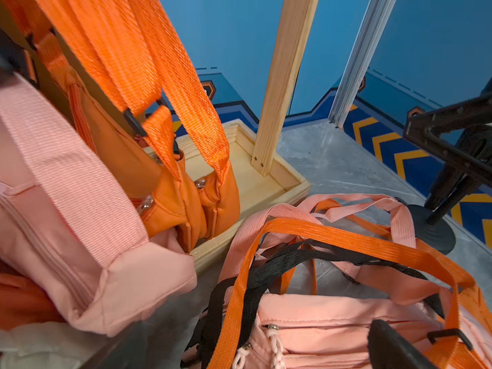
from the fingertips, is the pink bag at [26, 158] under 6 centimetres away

No.

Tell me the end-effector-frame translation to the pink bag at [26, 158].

Left by 12.6 centimetres, up by 5.2 centimetres, forward by 6.0 centimetres.

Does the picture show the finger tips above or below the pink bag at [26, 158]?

Below.

